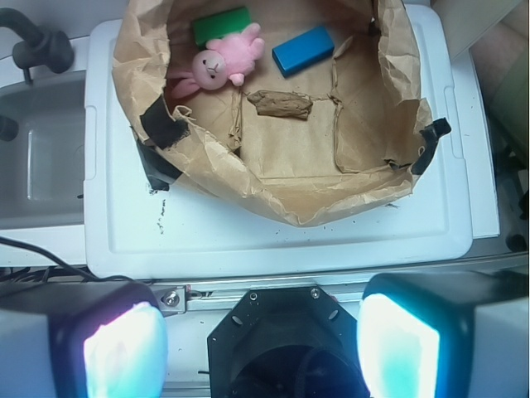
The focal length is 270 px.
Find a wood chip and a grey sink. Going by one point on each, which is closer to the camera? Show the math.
Wood chip: at (280, 104), depth ~ 28.6 cm
Grey sink: at (41, 150), depth ~ 31.7 cm
Depths: 28.6 < 31.7
Answer: wood chip
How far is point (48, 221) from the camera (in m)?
0.30
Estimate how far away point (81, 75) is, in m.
0.30
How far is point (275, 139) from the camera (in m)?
0.29
